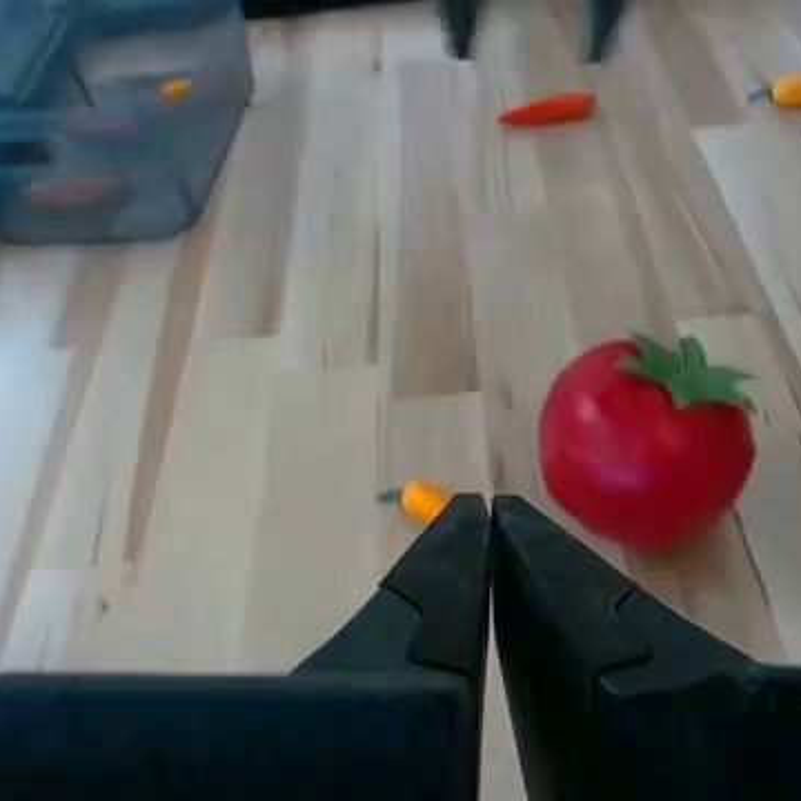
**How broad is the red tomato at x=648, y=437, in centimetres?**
6.4 cm.

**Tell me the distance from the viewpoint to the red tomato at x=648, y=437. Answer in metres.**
0.210 m.

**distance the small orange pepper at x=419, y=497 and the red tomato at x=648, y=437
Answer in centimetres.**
9.0 cm.

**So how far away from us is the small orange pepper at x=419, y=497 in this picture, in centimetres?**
26.5 cm.

